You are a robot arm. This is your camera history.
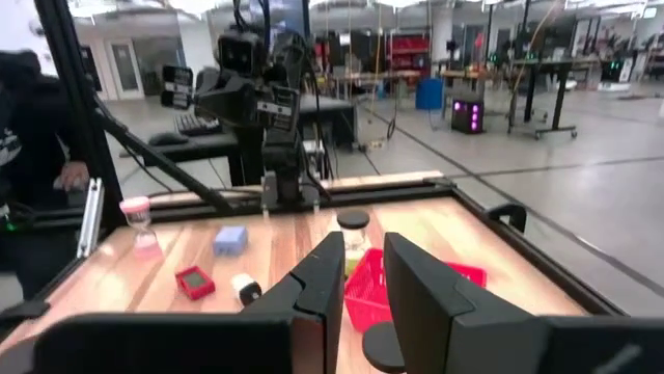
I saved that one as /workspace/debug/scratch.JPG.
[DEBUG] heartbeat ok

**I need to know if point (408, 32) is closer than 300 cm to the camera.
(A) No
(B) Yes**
A

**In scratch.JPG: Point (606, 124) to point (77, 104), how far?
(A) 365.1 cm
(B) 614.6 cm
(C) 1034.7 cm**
B

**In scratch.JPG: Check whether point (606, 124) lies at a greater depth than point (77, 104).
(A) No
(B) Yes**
B

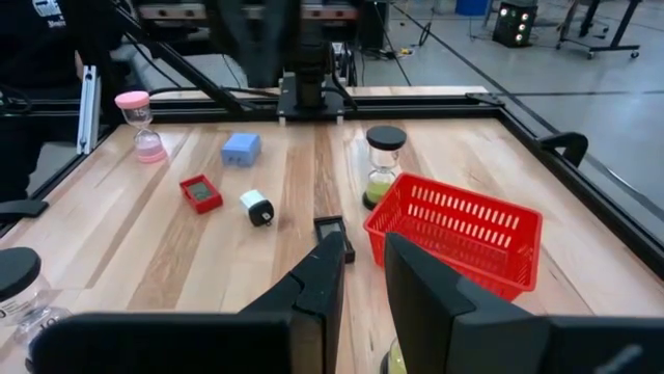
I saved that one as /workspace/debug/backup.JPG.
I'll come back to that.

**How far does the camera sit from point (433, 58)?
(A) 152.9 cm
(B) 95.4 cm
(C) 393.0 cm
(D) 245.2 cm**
C

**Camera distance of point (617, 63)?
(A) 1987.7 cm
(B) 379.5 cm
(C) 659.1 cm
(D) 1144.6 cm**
B

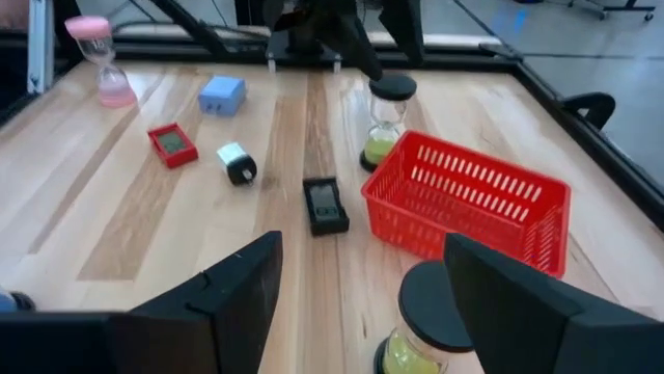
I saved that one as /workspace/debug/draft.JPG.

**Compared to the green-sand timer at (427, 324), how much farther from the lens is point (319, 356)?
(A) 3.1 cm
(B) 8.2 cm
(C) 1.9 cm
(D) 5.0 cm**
B

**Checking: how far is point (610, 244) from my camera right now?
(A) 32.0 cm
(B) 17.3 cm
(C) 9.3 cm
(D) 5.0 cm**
A

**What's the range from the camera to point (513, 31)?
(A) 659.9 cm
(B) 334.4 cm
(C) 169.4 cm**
B

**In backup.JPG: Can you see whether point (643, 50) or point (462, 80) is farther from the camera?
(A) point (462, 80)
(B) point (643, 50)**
B

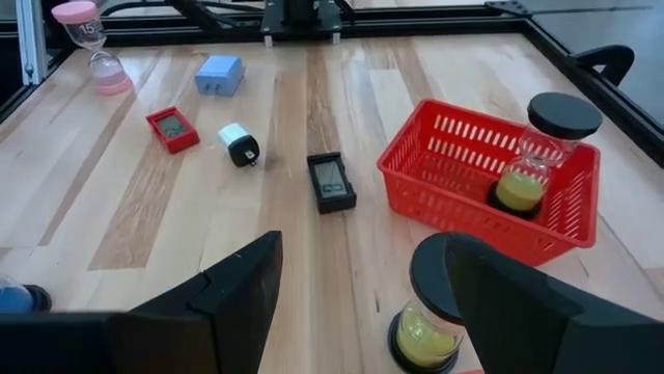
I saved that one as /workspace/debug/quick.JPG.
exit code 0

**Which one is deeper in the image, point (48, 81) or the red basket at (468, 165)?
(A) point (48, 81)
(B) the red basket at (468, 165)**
A

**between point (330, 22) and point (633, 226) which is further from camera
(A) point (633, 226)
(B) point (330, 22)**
B

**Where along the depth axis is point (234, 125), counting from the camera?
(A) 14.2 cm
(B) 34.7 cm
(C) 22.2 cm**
B

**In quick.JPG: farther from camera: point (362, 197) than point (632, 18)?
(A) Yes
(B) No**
B

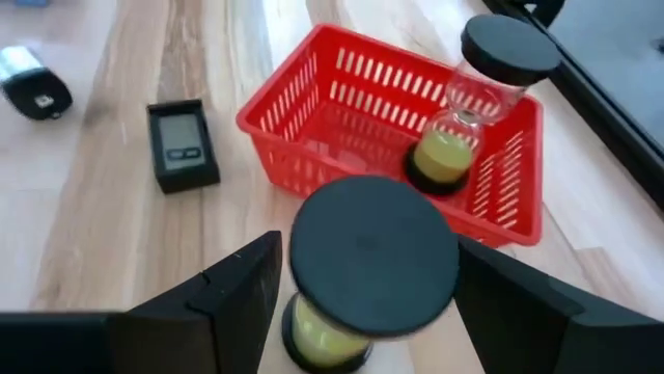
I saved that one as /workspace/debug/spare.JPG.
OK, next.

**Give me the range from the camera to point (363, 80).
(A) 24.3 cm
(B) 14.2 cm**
A

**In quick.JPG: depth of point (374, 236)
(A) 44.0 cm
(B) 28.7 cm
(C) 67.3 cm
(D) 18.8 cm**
B

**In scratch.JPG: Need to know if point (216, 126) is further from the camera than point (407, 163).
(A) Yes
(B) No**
B

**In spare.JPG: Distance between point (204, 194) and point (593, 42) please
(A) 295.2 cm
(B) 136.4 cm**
A

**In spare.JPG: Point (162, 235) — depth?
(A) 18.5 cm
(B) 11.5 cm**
A

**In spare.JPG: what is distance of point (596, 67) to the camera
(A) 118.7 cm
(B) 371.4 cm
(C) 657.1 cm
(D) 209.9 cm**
D

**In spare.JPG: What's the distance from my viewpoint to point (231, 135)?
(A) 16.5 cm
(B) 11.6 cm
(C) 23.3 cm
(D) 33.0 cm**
C

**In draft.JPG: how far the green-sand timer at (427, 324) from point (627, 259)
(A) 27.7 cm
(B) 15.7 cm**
A

